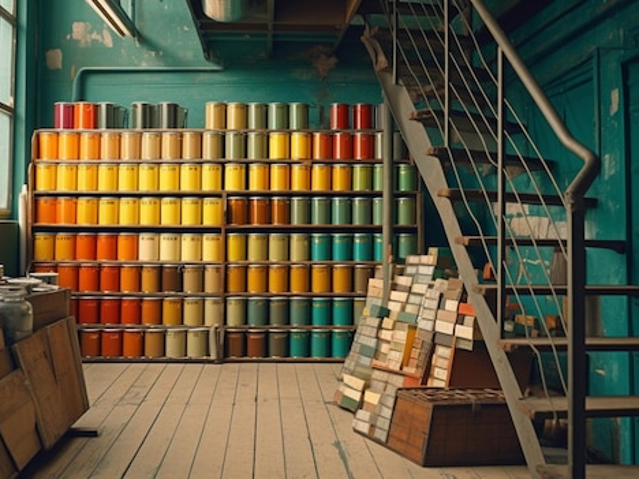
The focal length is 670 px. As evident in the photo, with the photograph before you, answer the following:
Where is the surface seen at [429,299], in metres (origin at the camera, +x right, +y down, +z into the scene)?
(0.76, 0.41, 4.67)

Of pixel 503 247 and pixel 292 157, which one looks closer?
pixel 503 247

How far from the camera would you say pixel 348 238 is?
6.63 metres

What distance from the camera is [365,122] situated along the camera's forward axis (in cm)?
666

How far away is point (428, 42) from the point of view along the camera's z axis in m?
4.72

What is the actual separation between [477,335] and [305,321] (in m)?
2.61

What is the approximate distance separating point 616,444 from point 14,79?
6377 mm

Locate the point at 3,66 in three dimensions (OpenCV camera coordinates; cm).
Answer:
(-320, -176, 677)

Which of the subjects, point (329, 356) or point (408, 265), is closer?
point (408, 265)

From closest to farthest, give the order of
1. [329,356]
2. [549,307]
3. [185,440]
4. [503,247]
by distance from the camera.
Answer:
[503,247] < [185,440] < [549,307] < [329,356]

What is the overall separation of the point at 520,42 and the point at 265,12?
7.41 feet

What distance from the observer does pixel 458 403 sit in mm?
3720

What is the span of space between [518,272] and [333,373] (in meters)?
1.89

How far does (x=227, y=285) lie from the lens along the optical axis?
260 inches

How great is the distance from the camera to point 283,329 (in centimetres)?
655

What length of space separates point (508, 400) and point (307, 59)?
205 inches

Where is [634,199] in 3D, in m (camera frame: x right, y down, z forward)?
(1.77, -0.22, 3.82)

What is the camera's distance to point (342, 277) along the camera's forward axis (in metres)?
6.58

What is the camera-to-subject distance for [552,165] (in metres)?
4.64

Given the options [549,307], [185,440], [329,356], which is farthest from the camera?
[329,356]

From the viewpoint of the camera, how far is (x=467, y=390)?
4.05m

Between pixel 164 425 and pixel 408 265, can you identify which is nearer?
pixel 164 425

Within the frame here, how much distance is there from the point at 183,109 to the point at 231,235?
4.61 feet
